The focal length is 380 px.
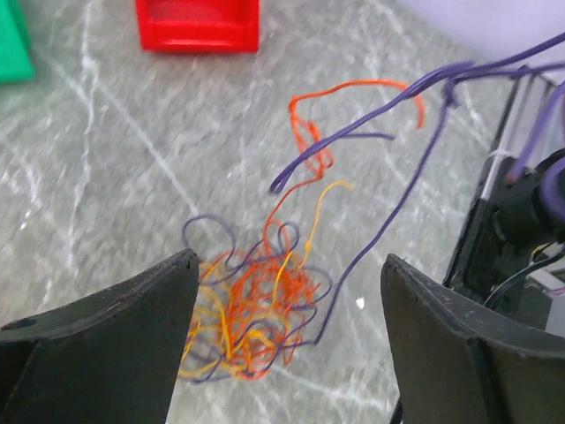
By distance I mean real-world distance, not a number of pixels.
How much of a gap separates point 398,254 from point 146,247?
9.87 inches

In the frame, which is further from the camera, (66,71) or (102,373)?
(66,71)

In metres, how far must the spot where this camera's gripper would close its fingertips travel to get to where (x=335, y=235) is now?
0.247

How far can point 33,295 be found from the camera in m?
0.311

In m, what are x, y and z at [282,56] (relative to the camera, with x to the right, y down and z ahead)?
(0.000, -0.187, 0.459)

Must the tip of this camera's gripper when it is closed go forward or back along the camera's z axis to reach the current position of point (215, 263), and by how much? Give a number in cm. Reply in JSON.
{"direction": "forward", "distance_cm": 20.4}

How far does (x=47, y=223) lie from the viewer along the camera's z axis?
333 millimetres

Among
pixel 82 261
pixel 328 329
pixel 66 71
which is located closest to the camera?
pixel 82 261

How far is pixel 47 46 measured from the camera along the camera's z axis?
39.1cm

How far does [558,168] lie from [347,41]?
29.7 centimetres

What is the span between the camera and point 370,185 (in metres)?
0.423

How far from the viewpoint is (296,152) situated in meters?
0.416

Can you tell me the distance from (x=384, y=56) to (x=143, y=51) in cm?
30.0

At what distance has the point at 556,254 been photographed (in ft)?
1.167

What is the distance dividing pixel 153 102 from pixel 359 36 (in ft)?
0.939

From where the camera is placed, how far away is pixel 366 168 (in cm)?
43.1

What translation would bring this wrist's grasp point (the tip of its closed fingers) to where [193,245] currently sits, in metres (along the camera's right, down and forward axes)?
(-0.084, 0.012, 0.205)

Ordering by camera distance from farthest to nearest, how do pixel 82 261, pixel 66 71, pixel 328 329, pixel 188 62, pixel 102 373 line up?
pixel 188 62
pixel 66 71
pixel 328 329
pixel 82 261
pixel 102 373

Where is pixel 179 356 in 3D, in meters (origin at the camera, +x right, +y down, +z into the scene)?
(-0.034, 0.048, 0.128)

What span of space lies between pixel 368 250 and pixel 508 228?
167mm

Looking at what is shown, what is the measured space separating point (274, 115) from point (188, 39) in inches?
4.54

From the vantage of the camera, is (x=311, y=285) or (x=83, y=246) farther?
(x=311, y=285)

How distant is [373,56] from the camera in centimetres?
49.8

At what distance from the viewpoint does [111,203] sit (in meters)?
0.351

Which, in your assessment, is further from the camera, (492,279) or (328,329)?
(492,279)

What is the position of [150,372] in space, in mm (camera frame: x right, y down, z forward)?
(-36, 43, 105)

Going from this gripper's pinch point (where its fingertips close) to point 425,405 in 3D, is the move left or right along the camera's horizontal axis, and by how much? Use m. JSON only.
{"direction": "right", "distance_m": 0.032}
